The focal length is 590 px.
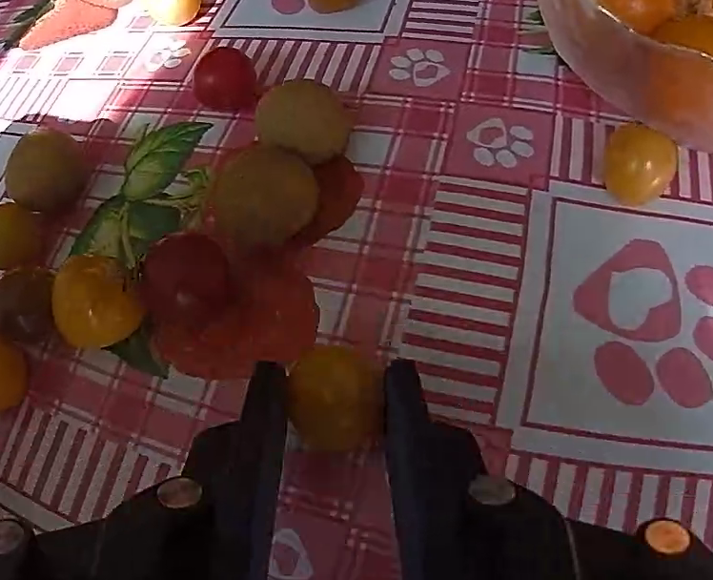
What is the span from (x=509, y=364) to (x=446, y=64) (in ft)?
0.326

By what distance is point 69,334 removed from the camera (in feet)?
0.449

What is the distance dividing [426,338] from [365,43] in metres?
0.107

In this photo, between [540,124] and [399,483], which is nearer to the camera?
[399,483]

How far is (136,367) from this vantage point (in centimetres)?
14.4

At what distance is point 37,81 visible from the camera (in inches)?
8.24

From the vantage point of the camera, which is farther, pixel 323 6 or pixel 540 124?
pixel 323 6

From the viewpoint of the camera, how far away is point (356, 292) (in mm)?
145

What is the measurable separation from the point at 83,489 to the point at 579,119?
6.67 inches

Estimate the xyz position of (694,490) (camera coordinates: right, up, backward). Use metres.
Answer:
(0.075, -0.046, -0.109)

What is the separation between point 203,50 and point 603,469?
0.616ft

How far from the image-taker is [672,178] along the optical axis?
0.435ft

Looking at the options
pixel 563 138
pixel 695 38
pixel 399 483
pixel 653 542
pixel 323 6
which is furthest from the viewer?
pixel 323 6

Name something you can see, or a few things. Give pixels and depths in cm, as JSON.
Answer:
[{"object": "yellow tomato", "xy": [335, 394], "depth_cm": 11.6}]

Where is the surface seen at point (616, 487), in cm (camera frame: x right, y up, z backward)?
(5.6, -4.4, -11.4)

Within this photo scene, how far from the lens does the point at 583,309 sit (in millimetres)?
133

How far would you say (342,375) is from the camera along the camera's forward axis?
117 millimetres

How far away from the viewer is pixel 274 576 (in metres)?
0.117
